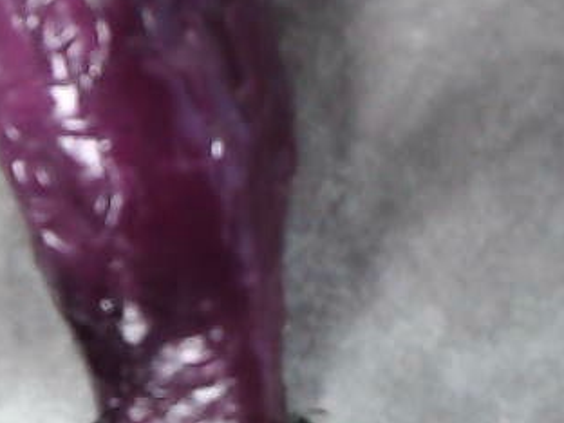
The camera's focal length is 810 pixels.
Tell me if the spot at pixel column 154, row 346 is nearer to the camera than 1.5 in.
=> no
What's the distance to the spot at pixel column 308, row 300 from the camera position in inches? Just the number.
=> 5.0
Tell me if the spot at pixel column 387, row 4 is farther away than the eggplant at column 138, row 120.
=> yes
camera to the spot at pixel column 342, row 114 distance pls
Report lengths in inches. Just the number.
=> 4.7
